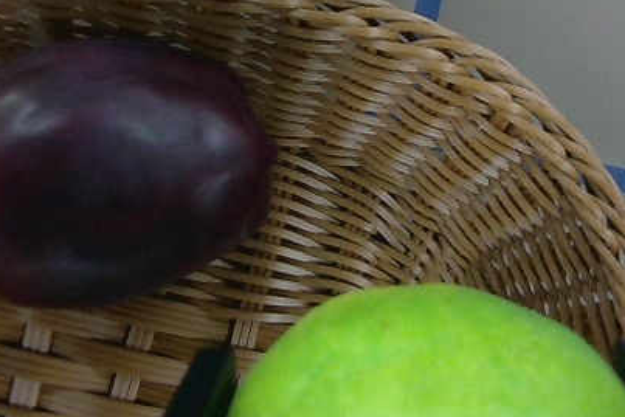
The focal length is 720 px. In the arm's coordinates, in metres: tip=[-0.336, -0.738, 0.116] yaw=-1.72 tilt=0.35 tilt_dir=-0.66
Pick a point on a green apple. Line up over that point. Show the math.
Green apple: at (442, 379)
Where the gripper would land: (421, 369)
Offset right in the picture ≈ -0.006 m, after correcting for the viewing angle (in raw pixels, the point is right of the landing spot)
Offset up in the picture ≈ 0.004 m
Picture right, in the arm's axes = (cos(yaw), sin(yaw)) = (cos(-1.72), sin(-1.72)) = (-0.149, -0.989)
Picture up, in the arm's axes = (-sin(yaw), cos(yaw)) = (0.989, -0.149)
Move = offset right * picture right + offset up * picture up = -0.006 * (-0.149, -0.989) + 0.004 * (0.989, -0.149) = (0.005, 0.005) m
New position = tip + move = (-0.336, -0.738) + (0.005, 0.005) = (-0.331, -0.733) m
Length of the move = sqrt(0.005^2 + 0.005^2) = 0.007 m
Lined up to begin with (within 0.02 m)? 0.007 < 0.02, so yes
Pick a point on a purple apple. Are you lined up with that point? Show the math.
Purple apple: at (103, 172)
Where the gripper would land: (421, 369)
Offset right in the picture ≈ -0.077 m
Offset up in the picture ≈ 0.048 m
Picture right, in the arm's axes = (cos(yaw), sin(yaw)) = (cos(-1.72), sin(-1.72)) = (-0.149, -0.989)
Picture up, in the arm's axes = (-sin(yaw), cos(yaw)) = (0.989, -0.149)
Move = offset right * picture right + offset up * picture up = -0.077 * (-0.149, -0.989) + 0.048 * (0.989, -0.149) = (0.059, 0.069) m
New position = tip + move = (-0.336, -0.738) + (0.059, 0.069) = (-0.277, -0.669) m
Length of the move = sqrt(0.059^2 + 0.069^2) = 0.091 m
Lined up (within 0.02 m)? 0.091 >= 0.02, so no
